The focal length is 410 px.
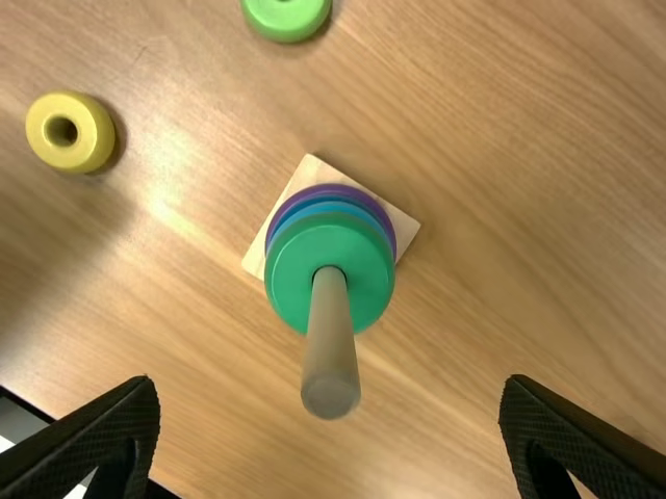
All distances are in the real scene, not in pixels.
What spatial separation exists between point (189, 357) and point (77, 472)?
233 millimetres

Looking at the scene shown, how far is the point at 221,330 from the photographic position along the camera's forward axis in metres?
0.29

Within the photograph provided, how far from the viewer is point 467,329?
0.942 ft

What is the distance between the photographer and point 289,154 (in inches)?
10.27

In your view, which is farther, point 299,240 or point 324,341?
point 299,240

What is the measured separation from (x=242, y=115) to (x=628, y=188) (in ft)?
0.85

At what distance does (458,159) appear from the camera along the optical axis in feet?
0.86

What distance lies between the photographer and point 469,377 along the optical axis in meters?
0.29

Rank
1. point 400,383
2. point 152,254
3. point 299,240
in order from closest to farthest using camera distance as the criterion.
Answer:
1. point 299,240
2. point 152,254
3. point 400,383

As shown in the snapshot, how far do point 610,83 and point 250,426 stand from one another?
0.34 metres

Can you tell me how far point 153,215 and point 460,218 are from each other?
0.20 meters

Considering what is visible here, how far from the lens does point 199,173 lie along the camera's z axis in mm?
263

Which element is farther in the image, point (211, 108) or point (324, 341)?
point (211, 108)

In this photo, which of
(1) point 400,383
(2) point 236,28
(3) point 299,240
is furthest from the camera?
(1) point 400,383

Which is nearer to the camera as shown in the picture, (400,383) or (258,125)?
(258,125)

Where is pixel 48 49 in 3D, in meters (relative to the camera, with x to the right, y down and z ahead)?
(-0.171, -0.125, 0.246)

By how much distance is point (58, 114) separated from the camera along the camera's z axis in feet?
0.77

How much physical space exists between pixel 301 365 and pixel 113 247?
0.502ft

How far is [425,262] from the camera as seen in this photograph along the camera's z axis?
0.28 m

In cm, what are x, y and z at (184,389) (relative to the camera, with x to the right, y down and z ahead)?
(-10.4, 10.2, 29.5)

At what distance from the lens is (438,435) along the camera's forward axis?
1.002 feet

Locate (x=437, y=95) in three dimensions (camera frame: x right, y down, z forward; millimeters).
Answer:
(70, -99, 254)

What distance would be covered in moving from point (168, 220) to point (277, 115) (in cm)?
10.0
